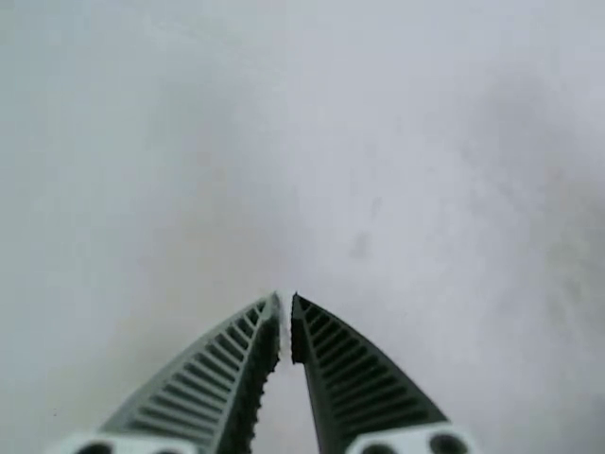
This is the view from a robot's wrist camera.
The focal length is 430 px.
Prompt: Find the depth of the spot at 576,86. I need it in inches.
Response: around 8.2 inches

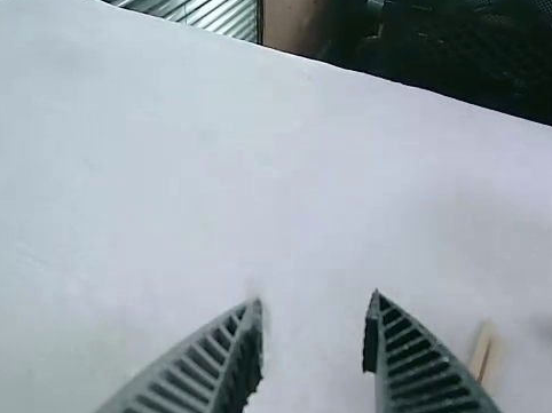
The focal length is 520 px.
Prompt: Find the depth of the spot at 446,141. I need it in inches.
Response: around 15.7 inches

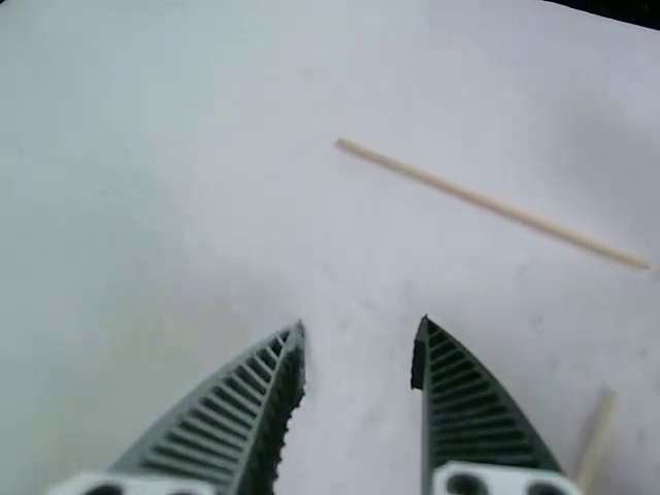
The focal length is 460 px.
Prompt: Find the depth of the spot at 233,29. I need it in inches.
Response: around 14.0 inches

